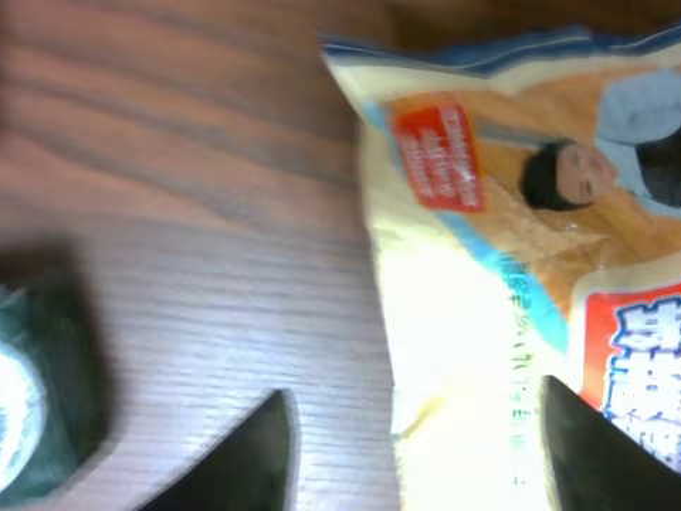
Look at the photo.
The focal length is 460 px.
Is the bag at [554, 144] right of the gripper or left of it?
right
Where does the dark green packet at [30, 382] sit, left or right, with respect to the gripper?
left
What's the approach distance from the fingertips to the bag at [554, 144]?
45 mm
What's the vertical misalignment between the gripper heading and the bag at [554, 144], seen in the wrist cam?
up: 48 mm
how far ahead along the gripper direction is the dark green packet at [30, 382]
27 mm
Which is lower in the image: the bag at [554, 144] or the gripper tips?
the gripper tips
